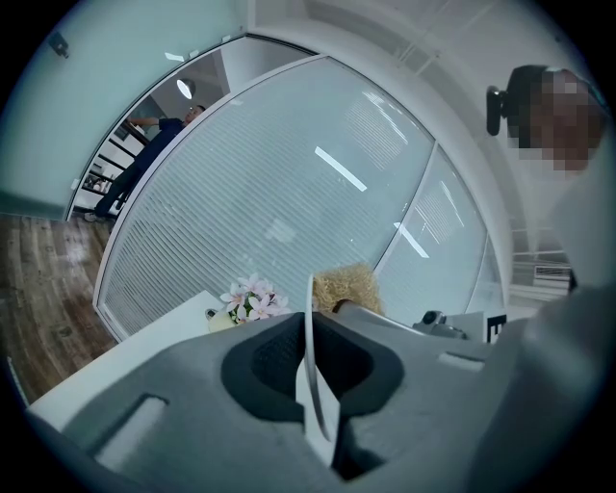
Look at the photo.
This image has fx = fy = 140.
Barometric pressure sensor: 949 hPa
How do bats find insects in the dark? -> Many bats make high-pitched calls and listen for the echoes.
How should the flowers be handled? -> Gently, without crushing the petals
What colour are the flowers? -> Pale pink and white
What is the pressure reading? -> 949 hPa
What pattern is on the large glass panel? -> Stripes
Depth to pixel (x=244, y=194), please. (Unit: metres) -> 0.535
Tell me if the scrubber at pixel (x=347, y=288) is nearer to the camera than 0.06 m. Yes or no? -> no
